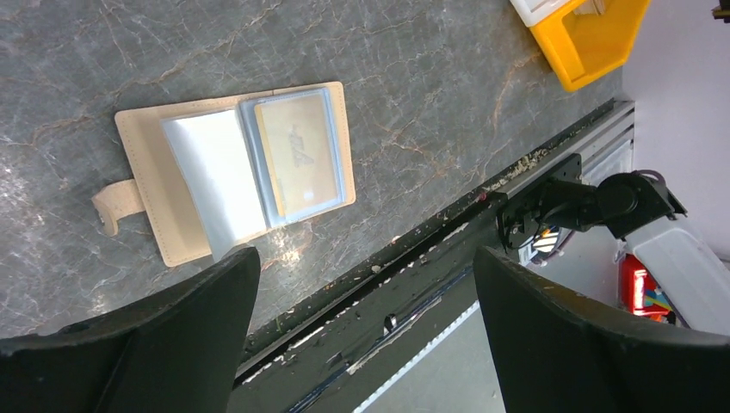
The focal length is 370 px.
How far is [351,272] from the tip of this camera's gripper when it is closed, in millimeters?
213

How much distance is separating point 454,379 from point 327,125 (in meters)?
0.38

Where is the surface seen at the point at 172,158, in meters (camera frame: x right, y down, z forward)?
(-0.129, -0.032, 0.241)

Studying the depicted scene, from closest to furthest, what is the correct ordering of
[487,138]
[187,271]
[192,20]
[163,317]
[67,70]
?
[163,317]
[67,70]
[192,20]
[187,271]
[487,138]

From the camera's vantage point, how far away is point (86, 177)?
0.719 feet

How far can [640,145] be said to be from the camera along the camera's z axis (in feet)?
2.24

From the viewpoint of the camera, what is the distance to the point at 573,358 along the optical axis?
0.251 ft

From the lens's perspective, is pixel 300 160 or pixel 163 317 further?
pixel 300 160

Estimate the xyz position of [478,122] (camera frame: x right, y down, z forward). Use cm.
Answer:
(12.0, -9.6, 41.8)

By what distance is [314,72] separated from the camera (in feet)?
0.95

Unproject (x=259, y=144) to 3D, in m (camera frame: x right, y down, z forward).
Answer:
(-0.080, -0.046, 0.268)

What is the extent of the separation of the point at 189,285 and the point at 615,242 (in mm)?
829

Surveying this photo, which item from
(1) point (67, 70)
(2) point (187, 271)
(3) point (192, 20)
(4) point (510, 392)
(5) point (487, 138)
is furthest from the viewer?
(5) point (487, 138)

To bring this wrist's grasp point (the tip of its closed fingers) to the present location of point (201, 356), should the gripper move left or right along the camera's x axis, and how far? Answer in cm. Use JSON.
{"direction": "left", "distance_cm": 4.2}

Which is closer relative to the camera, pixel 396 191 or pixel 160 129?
pixel 160 129

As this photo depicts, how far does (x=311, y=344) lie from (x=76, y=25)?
287 mm

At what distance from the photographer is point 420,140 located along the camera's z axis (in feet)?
1.22

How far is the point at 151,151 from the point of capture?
0.766ft

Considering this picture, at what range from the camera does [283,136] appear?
0.28m

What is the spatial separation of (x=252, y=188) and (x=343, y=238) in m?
0.10

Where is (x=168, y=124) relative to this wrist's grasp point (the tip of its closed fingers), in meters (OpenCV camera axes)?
(-0.118, -0.068, 0.069)

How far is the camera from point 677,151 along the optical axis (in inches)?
25.23

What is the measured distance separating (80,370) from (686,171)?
84.0 centimetres

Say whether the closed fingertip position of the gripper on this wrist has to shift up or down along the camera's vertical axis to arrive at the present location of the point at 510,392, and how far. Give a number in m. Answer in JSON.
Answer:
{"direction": "down", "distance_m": 0.037}

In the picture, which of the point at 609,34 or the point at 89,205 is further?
the point at 609,34

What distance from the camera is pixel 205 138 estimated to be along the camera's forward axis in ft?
0.78

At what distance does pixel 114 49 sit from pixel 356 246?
23.2 cm
